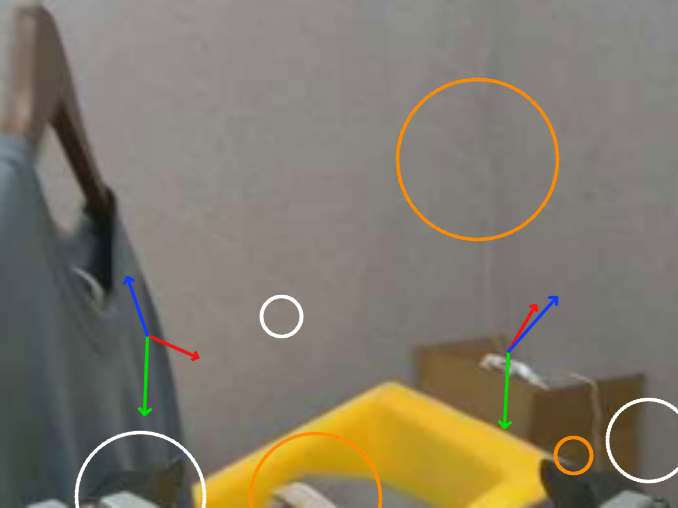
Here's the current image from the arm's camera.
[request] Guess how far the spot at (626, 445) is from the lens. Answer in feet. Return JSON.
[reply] {"value_ft": 5.7}
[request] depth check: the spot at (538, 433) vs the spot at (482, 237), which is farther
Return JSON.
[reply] {"value": "spot at (482, 237)"}
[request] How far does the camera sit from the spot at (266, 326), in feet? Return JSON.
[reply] {"value_ft": 6.7}
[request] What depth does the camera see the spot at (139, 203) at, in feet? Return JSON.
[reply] {"value_ft": 6.3}
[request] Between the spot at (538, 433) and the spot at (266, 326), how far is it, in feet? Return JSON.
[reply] {"value_ft": 2.5}
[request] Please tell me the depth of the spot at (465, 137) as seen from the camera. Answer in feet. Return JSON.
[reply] {"value_ft": 7.2}
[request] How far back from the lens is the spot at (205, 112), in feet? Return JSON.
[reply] {"value_ft": 6.4}
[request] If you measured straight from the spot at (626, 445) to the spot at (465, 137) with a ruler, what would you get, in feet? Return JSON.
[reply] {"value_ft": 3.1}
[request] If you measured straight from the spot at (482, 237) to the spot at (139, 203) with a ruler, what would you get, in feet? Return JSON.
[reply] {"value_ft": 3.2}
